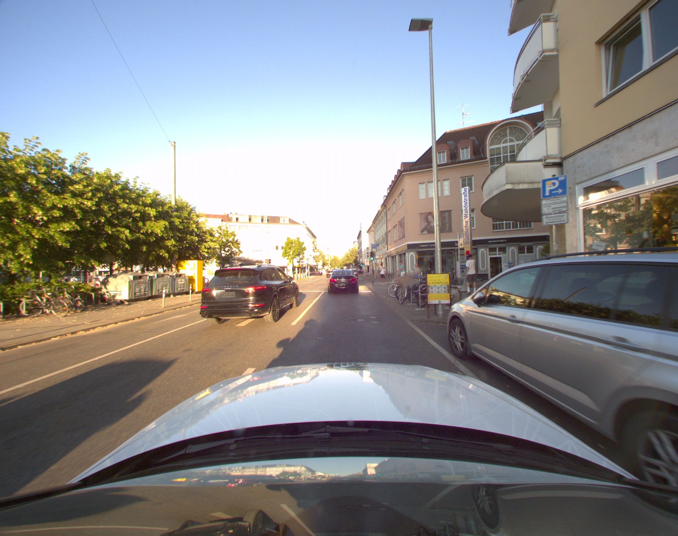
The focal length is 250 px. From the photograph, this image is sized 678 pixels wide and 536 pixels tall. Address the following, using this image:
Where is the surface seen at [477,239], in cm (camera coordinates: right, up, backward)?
(1248, 252, -2372)

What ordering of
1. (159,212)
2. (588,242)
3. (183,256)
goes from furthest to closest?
1. (183,256)
2. (159,212)
3. (588,242)

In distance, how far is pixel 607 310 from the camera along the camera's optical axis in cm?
199

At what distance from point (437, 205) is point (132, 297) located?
1530cm

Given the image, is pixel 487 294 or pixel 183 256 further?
pixel 183 256

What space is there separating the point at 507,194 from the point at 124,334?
11972 millimetres

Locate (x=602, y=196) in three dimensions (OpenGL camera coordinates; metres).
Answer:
(6.40, 1.70, -6.28)

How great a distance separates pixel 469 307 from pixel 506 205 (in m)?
7.87

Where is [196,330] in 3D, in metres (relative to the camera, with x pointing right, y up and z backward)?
(-3.83, -1.64, -6.60)

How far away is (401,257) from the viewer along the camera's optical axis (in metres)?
31.0

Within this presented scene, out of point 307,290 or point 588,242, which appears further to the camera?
point 307,290

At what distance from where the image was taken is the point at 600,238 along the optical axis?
275 inches

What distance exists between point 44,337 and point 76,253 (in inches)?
274

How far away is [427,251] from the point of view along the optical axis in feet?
84.2

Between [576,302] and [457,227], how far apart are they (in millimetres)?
24140

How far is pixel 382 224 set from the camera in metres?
43.9

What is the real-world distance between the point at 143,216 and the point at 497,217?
65.8 feet

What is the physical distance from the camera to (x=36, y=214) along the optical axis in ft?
32.4

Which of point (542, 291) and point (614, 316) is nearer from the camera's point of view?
point (614, 316)

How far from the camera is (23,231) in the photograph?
970 cm

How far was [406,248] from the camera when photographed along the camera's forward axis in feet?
87.3

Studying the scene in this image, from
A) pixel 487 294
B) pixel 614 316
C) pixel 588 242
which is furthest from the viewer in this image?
pixel 588 242

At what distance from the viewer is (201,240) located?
21653mm
